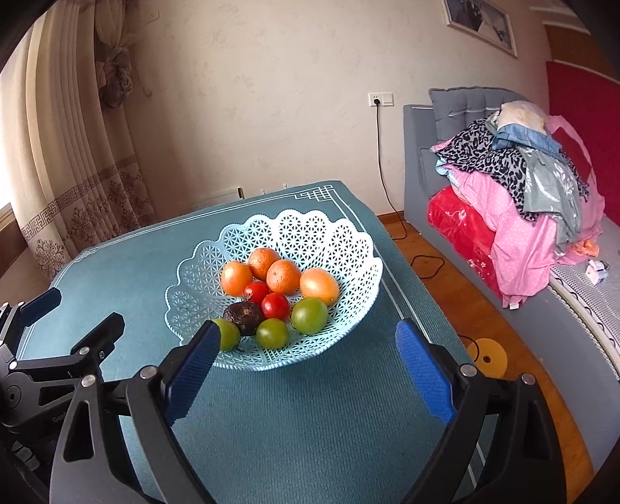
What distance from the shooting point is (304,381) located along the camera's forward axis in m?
0.184

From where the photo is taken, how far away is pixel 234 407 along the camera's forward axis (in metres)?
0.167

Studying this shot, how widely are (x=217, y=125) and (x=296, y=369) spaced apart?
53.92 inches

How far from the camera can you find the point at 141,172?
115.8cm

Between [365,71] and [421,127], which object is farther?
[421,127]

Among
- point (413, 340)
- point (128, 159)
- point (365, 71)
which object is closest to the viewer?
point (413, 340)

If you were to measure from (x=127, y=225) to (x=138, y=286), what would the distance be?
0.894 metres

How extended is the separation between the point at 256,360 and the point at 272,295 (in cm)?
7.4

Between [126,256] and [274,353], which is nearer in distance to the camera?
[274,353]

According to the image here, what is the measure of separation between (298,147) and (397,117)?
2.286 ft

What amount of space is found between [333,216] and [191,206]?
4.200ft

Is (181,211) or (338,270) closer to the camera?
(338,270)

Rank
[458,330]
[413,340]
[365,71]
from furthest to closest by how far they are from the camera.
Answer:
[365,71] → [458,330] → [413,340]

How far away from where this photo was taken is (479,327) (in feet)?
2.978

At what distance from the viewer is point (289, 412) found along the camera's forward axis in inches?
6.31

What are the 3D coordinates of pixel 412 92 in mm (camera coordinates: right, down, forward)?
(689, -1076, 1244)

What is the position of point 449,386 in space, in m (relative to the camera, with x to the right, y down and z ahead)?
(0.046, 0.044, 0.060)

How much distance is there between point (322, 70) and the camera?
1.102 meters

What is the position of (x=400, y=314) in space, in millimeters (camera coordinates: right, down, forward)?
(94, 64, 229)

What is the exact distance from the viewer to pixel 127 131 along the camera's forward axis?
94.8cm

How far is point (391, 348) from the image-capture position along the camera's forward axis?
199 millimetres

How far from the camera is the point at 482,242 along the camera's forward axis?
956mm

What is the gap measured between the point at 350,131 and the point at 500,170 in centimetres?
91.0
